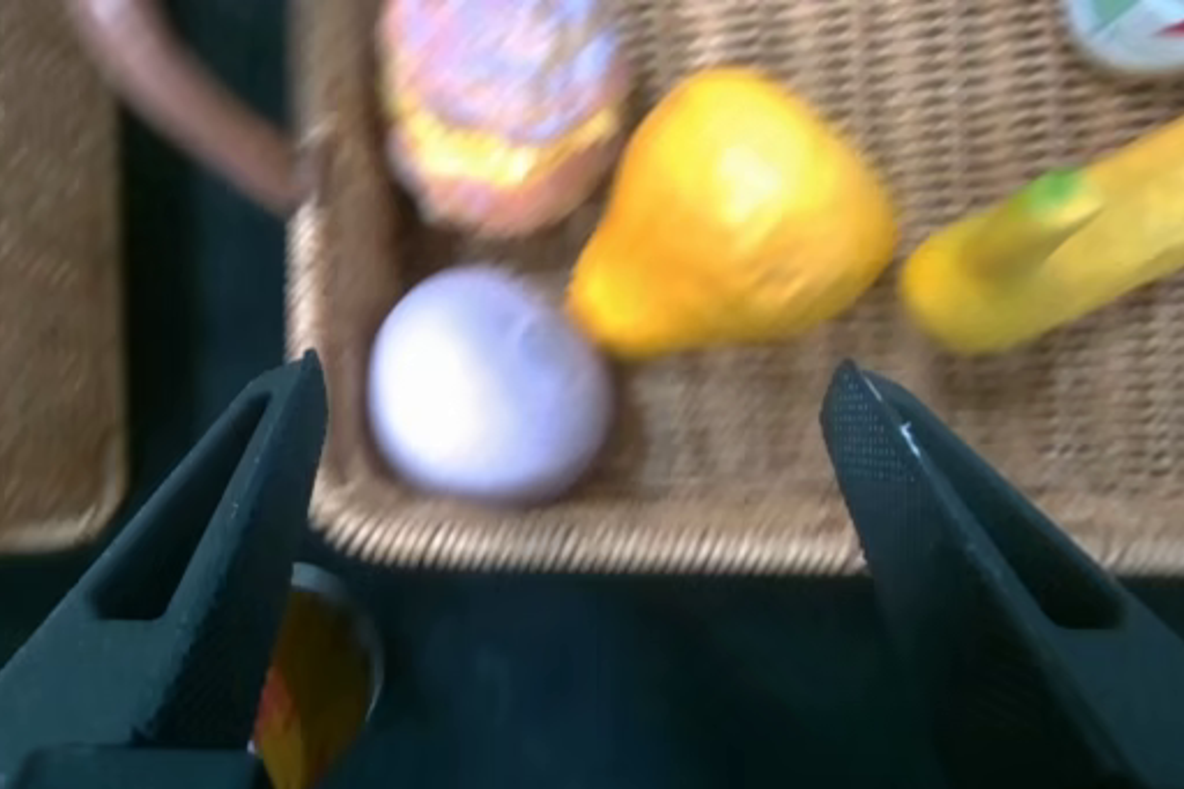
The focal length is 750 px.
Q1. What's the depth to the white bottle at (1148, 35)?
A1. 7.8 inches or so.

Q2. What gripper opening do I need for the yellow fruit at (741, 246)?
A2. My estimate is 3.1 inches.

